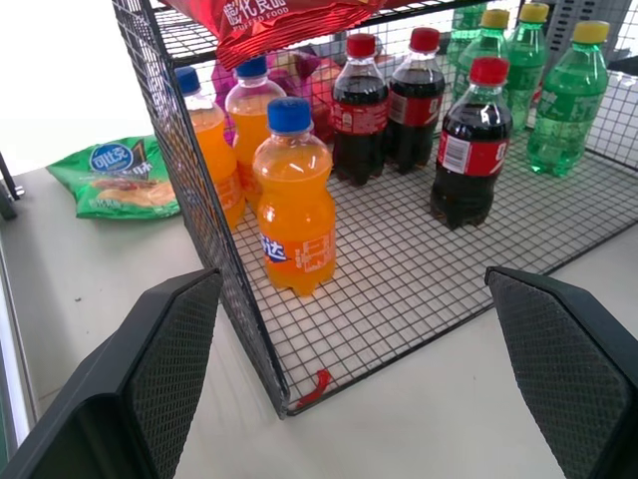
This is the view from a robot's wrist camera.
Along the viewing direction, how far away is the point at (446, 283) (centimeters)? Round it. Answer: roughly 36 cm
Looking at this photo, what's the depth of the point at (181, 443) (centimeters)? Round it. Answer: roughly 8 cm
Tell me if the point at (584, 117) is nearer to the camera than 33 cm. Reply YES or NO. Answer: NO
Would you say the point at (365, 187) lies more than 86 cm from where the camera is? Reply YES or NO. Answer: NO
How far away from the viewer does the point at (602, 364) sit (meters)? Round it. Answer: roughly 0.06 m
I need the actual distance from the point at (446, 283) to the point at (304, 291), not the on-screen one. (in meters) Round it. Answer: roughly 0.13 m
